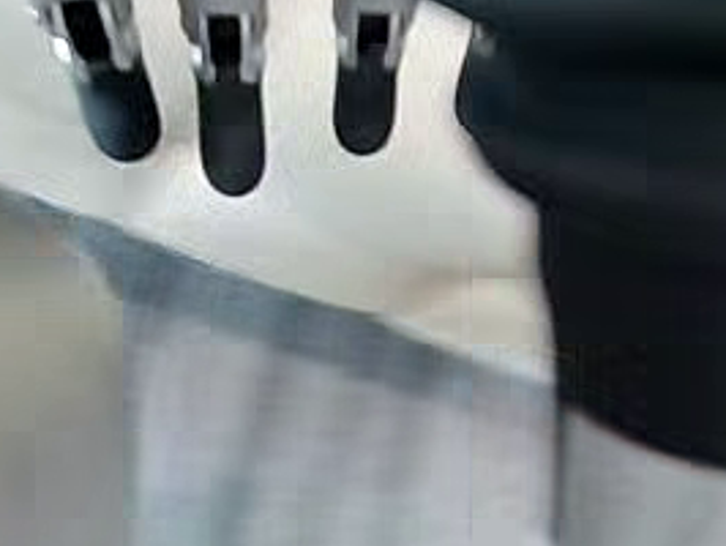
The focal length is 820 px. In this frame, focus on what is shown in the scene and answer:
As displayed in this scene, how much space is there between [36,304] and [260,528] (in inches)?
20.03

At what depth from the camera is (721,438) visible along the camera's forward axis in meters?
0.064

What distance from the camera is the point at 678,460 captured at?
0.066 meters

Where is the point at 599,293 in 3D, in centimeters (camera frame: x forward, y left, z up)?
(6.5, -1.8, -0.2)

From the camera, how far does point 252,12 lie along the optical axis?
0.153m

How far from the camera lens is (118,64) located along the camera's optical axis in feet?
0.473

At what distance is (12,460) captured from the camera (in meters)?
0.108

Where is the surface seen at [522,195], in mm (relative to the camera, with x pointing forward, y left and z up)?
(67, -13, 6)

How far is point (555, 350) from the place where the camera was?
74mm

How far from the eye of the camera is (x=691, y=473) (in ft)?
0.215

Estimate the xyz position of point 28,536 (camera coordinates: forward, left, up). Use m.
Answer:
(0.110, 0.047, -0.037)

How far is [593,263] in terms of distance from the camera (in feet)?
0.209

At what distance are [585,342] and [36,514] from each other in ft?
0.273

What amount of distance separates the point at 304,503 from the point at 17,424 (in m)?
0.526

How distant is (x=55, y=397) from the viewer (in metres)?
0.117
